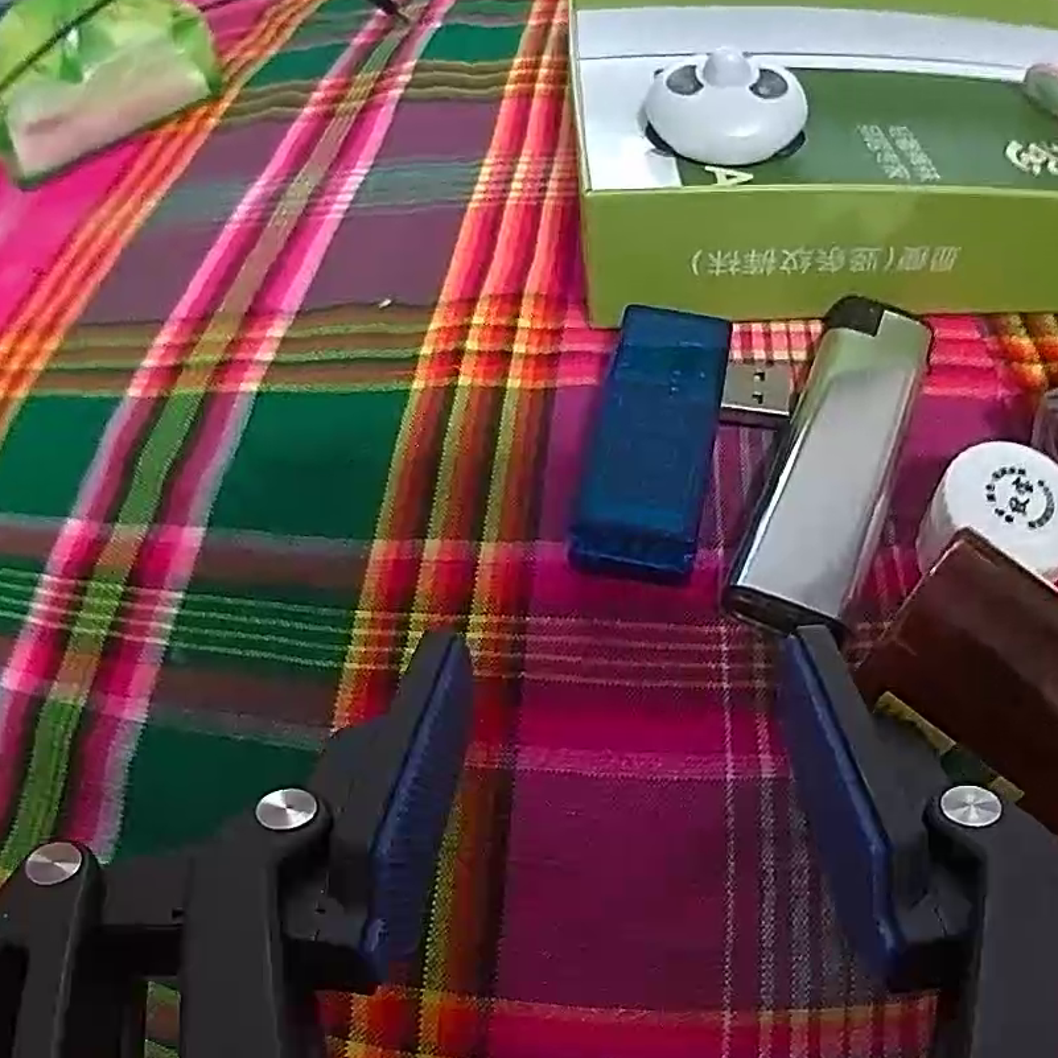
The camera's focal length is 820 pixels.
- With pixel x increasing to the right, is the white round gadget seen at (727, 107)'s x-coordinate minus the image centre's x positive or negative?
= positive
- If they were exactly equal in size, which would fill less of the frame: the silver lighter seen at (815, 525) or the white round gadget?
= the white round gadget
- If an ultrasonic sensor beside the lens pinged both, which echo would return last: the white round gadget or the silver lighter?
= the white round gadget
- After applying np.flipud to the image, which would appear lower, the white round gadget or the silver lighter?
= the white round gadget
